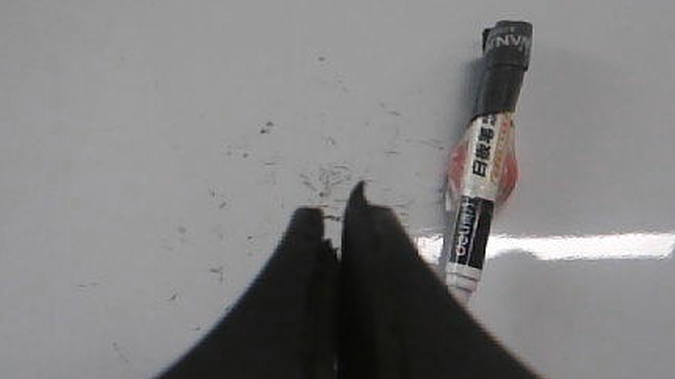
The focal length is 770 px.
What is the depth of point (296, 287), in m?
0.086
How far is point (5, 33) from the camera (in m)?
0.370
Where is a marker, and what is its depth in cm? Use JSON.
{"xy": [483, 160], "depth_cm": 31.9}
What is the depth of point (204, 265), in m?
0.336
